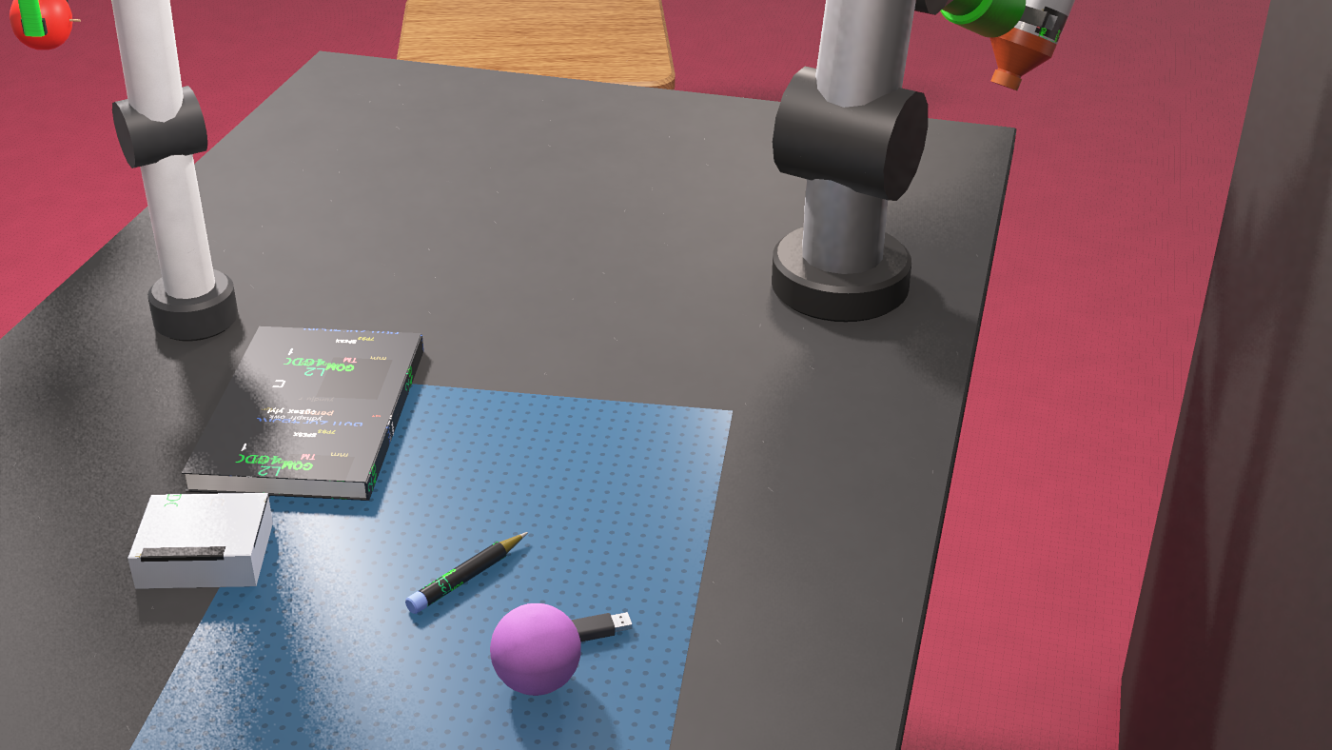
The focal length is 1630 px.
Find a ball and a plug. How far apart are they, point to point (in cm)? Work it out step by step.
Ball: pixel (535, 649), depth ≈ 98.8 cm
Plug: pixel (601, 625), depth ≈ 106.2 cm
Gap across the image ≈ 3.8 cm
Depth gap = 106.2 − 98.8 = 7.4 cm
Total distance = √(gap across the image² + depth gap²) = √(3.8² + 7.4²) = 8.3 cm
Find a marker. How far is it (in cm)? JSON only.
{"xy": [460, 574], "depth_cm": 110.1}
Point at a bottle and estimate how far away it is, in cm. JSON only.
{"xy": [1028, 44], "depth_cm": 168.2}
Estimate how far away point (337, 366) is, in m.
1.298
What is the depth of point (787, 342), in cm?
136.2
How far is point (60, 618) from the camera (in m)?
1.081
